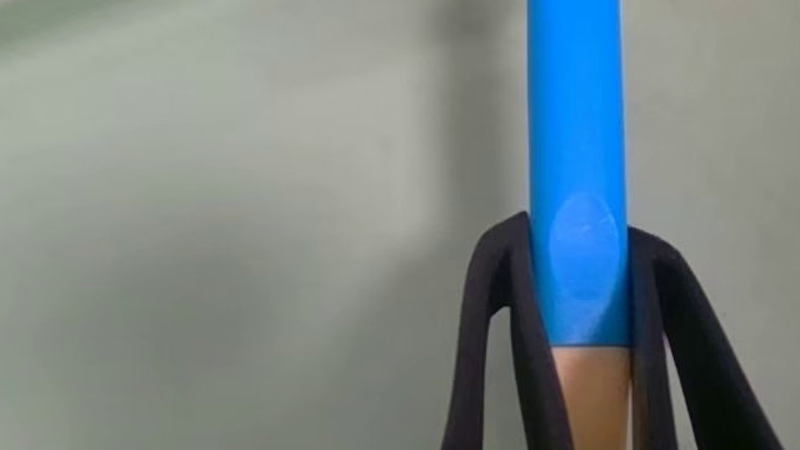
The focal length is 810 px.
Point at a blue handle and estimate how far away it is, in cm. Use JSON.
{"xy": [574, 11], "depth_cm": 11.4}
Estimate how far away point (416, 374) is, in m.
0.156
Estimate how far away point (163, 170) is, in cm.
17.0
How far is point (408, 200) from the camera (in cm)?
16.6
